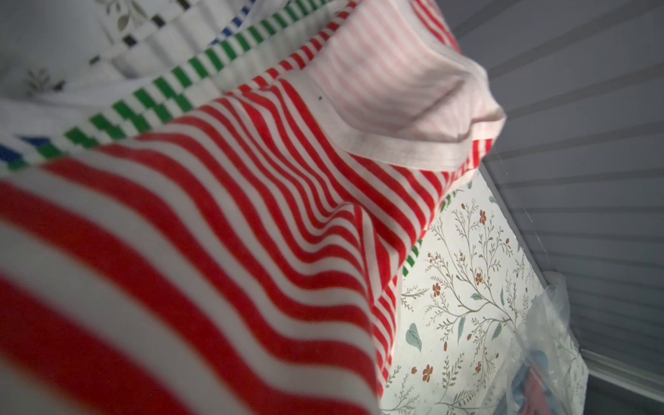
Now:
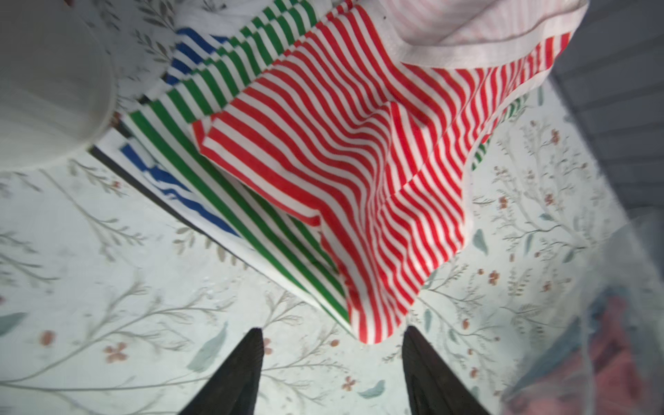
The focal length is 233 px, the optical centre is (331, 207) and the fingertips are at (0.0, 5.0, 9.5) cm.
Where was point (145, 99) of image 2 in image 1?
out of view
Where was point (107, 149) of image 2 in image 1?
out of view
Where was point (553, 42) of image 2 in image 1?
[479, 144]
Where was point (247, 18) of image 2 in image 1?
[94, 108]
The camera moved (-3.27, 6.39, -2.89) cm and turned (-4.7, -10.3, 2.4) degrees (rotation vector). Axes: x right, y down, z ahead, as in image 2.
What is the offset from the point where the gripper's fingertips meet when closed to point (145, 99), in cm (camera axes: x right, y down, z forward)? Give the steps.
Match in image 1: out of view, so can't triangulate
Depth by eye ≈ 14.1 cm
Right of the camera ≈ -11.3 cm
Down from the camera ≈ -6.2 cm
Offset = (right, down, depth) - fingertips = (-11.3, -6.2, 14.1) - (0.0, 5.0, 9.5) = (-11.3, -11.2, 4.6) cm
Between the fingers? no
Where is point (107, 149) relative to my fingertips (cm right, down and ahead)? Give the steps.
Match in image 1: out of view, so can't triangulate
Depth by eye ≈ 12.7 cm
Right of the camera ≈ -12.3 cm
Down from the camera ≈ -3.0 cm
Offset = (right, down, depth) - fingertips = (-12.3, -3.0, 12.7) - (0.0, 5.0, 9.5) = (-12.3, -8.0, 3.2) cm
Between the fingers? no
